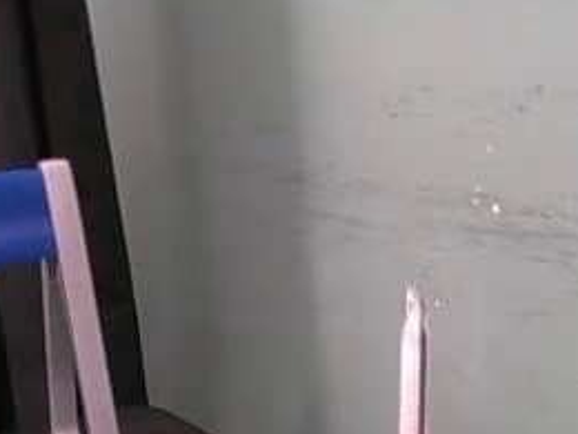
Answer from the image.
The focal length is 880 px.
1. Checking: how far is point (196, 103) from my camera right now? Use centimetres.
I'd say 129.0 cm.
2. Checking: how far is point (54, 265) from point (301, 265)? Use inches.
Looks like 19.4 in.
